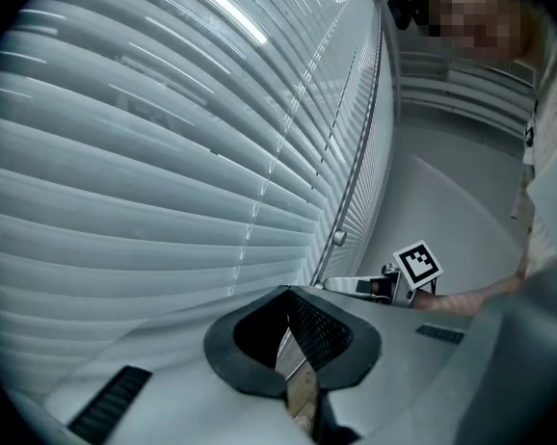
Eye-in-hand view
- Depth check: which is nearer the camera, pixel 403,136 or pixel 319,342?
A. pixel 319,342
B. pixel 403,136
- A. pixel 319,342
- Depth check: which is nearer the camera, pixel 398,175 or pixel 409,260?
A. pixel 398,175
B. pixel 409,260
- B. pixel 409,260
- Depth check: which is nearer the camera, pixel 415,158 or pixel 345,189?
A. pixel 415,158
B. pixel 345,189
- B. pixel 345,189
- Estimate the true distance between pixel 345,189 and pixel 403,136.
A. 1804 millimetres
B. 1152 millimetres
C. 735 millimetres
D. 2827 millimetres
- A. 1804 millimetres
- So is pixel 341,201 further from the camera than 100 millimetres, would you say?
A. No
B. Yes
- B. Yes
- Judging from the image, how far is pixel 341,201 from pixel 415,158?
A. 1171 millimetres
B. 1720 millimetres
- B. 1720 millimetres
